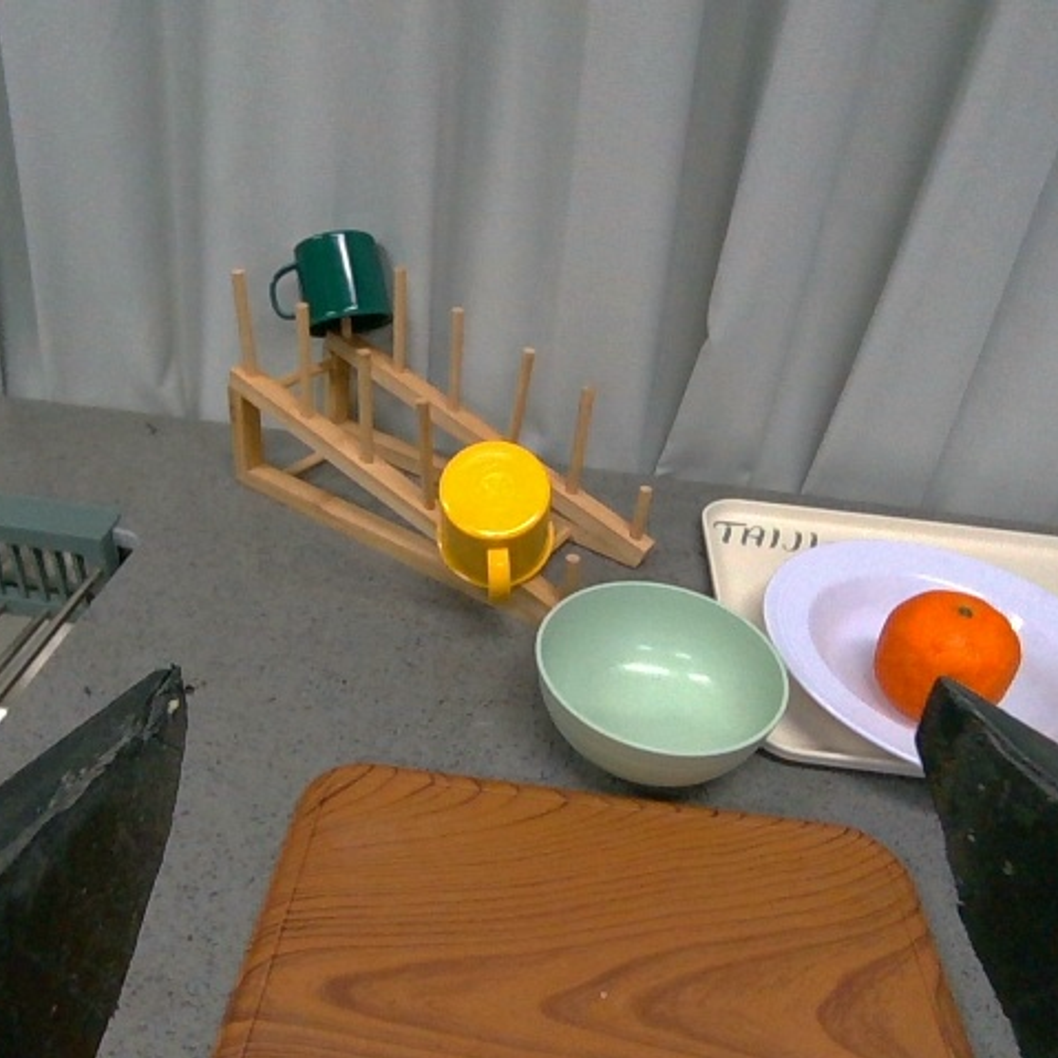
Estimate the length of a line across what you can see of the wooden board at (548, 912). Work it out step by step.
Physical size ≈ 30.6 cm
Edge pixels: (263, 912), (919, 912)
Size in the image = 919 − 263 = 656 px
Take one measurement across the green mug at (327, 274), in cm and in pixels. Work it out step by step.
Physical size ≈ 7.2 cm
Edge pixels: (324, 233), (332, 326)
Size in the image = √((332 − 324)² + (326 − 233)²) = 93 px
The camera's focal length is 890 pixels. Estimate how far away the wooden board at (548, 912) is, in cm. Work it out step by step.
Distance from the camera = focal length × physical size ÷ size in the image = 890 × 30.6 ÷ 656 = 41.5 cm
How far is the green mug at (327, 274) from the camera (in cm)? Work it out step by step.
Distance from the camera = focal length × physical size ÷ size in the image = 890 × 7.2 ÷ 93 = 68.9 cm
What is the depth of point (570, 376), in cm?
72.4
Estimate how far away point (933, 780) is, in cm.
9.7
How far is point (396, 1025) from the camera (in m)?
0.355
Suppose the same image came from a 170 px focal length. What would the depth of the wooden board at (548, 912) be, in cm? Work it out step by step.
Distance from the camera = focal length × physical size ÷ size in the image = 170 × 30.6 ÷ 656 = 7.9 cm
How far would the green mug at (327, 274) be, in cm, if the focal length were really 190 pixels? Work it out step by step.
Distance from the camera = focal length × physical size ÷ size in the image = 190 × 7.2 ÷ 93 = 14.7 cm
